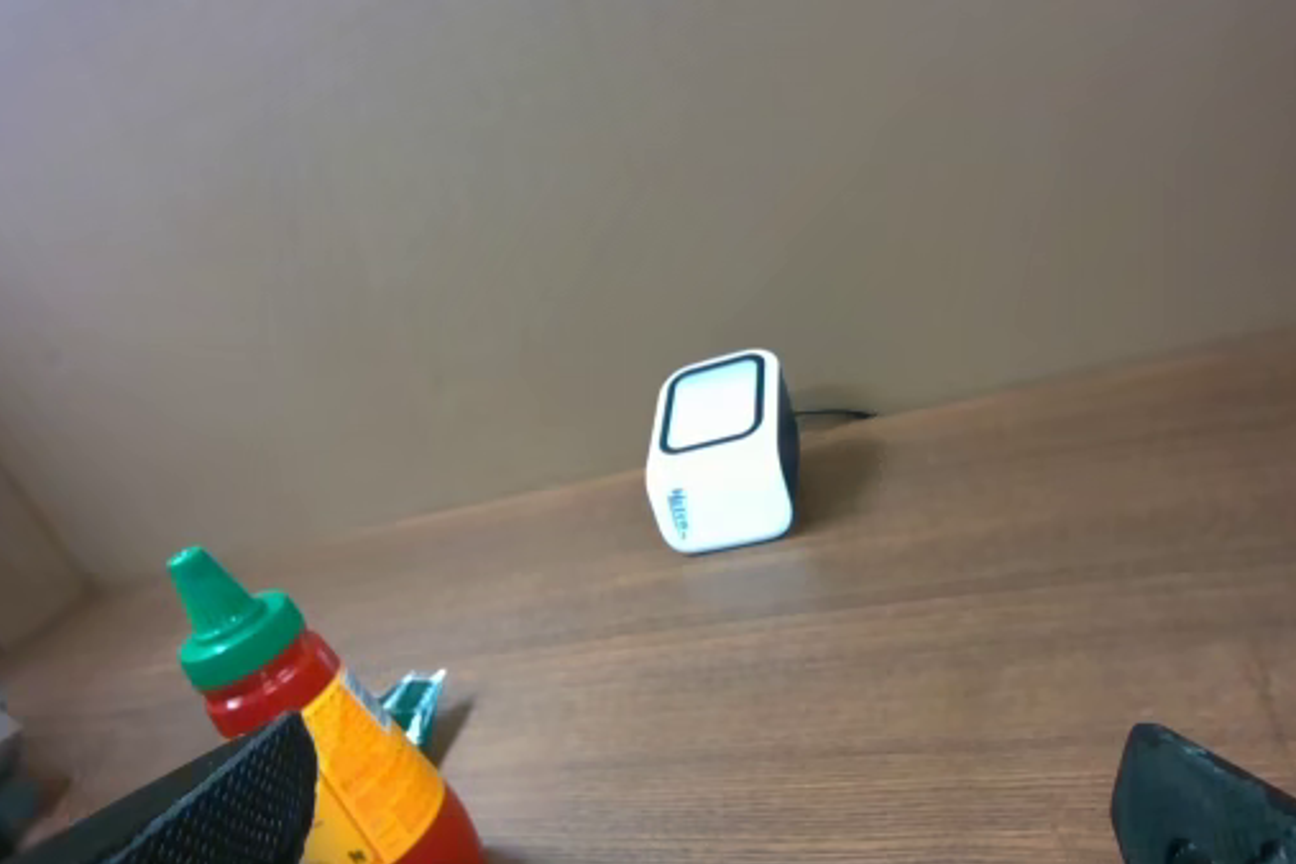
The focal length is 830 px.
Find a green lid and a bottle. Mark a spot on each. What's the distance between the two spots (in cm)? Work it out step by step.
Green lid: pixel (249, 624), depth ≈ 28.5 cm
Bottle: pixel (392, 832), depth ≈ 30.9 cm
Offset across the image ≈ 9.2 cm
Depth offset = 30.9 - 28.5 = 2.4 cm
Total distance = √(offset across the image² + depth offset²) = √(9.2² + 2.4²) = 9.5 cm
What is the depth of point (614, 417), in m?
0.69
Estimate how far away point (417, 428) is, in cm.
74.5
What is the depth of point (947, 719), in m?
0.35
